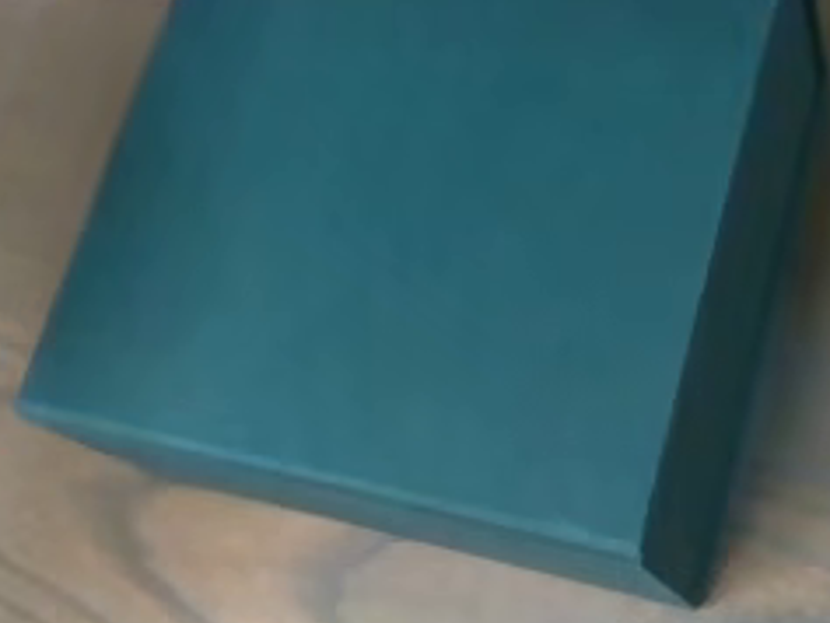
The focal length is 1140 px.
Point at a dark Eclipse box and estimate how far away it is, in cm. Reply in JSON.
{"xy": [422, 285], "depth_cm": 30.6}
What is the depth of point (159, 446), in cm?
32.5
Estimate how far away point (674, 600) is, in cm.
32.5
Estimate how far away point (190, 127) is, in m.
0.354
